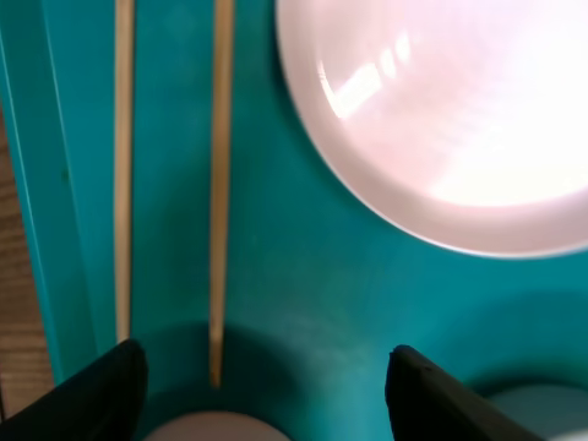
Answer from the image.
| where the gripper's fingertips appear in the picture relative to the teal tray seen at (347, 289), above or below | below |
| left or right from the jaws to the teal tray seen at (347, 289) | right |
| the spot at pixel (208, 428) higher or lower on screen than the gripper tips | lower |
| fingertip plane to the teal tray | 3 inches |
